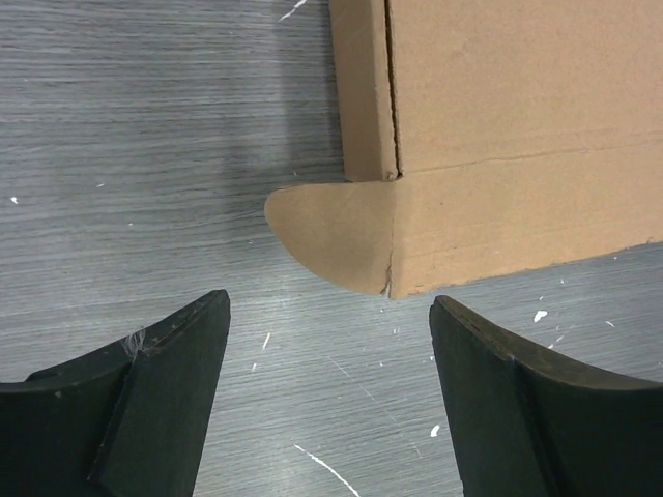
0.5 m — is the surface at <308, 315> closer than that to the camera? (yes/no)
yes
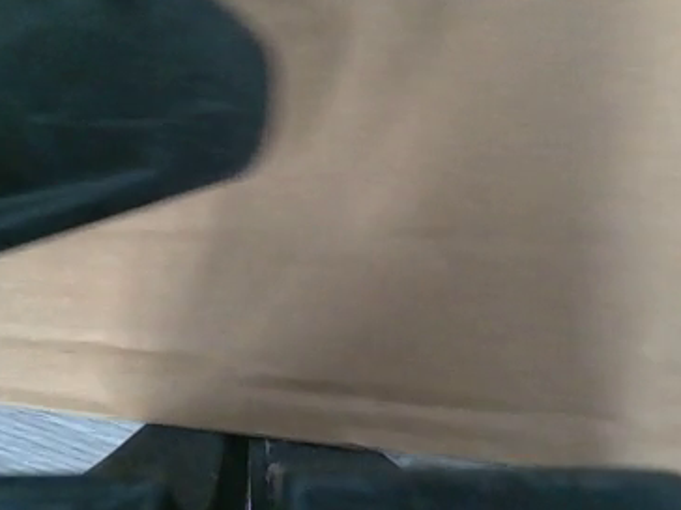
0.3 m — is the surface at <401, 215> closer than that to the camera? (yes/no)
yes
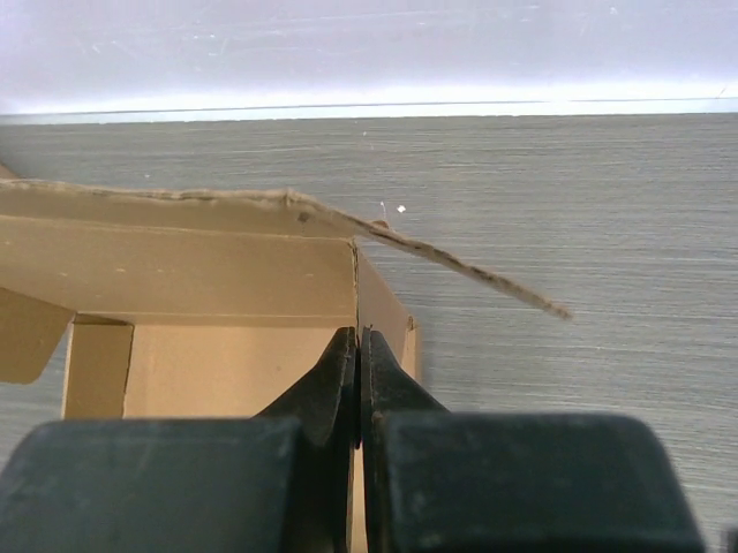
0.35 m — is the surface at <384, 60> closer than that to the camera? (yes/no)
no
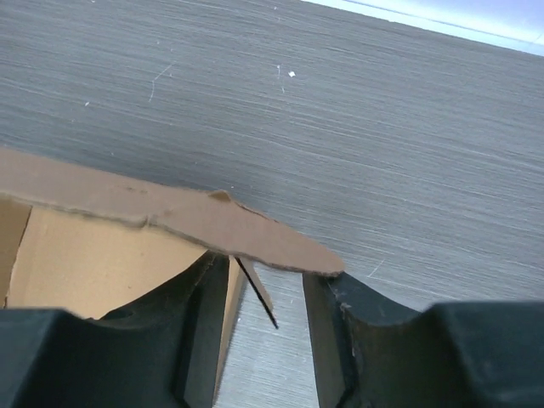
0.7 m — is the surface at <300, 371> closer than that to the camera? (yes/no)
yes
